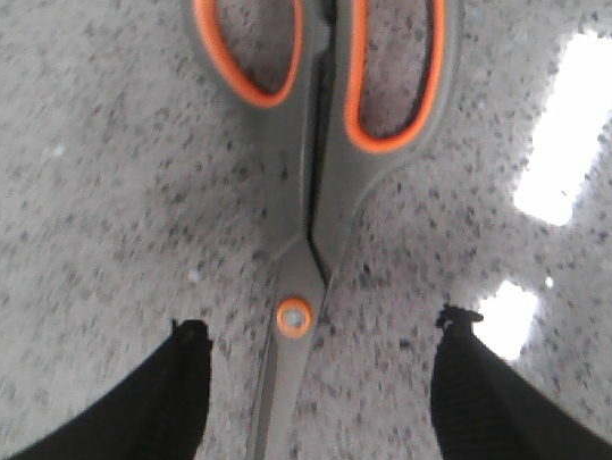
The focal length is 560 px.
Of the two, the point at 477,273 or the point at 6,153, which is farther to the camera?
the point at 6,153

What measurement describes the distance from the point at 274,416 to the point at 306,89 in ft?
0.345

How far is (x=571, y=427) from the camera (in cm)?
7.9

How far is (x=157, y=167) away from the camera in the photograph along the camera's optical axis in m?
0.177

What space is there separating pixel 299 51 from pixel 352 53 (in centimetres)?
1.5

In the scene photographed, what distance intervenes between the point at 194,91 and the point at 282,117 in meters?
0.031

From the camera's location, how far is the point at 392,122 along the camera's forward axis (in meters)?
0.159

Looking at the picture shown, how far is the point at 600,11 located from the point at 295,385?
0.453 feet

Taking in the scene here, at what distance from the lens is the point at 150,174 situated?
7.02 inches

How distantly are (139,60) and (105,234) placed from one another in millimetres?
57

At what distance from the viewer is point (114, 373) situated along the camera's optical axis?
19.7 cm

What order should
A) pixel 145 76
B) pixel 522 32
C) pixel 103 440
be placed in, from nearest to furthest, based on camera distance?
pixel 103 440
pixel 522 32
pixel 145 76

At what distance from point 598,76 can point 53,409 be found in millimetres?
205

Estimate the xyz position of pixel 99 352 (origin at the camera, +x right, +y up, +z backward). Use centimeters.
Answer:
(-7.0, -4.2, -19.7)

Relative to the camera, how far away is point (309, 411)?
0.185 meters

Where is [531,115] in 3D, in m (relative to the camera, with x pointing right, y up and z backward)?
(0.062, 0.031, -0.150)

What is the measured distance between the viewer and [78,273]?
192 millimetres

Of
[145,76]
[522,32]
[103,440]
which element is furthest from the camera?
[145,76]

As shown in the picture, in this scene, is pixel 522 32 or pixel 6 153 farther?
pixel 6 153

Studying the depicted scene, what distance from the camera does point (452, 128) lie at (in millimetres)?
156

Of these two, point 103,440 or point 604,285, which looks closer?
point 103,440

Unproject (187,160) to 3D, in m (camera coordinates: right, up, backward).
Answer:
(-0.037, 0.022, -0.175)

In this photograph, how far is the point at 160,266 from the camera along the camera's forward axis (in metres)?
0.185
